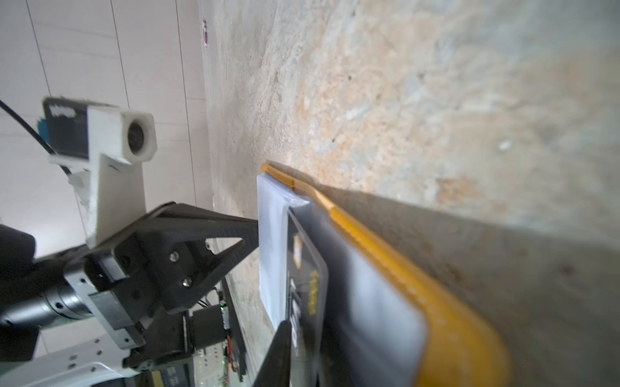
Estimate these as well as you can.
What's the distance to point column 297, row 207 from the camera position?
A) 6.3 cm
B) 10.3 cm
B) 10.3 cm
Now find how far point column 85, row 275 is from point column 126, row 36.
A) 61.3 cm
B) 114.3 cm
A) 61.3 cm
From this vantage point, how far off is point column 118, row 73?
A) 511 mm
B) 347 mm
A) 511 mm
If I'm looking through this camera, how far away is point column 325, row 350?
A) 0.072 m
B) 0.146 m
A) 0.072 m
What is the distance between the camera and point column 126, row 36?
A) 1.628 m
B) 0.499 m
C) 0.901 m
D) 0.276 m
B) 0.499 m
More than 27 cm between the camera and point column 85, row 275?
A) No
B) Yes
A) No
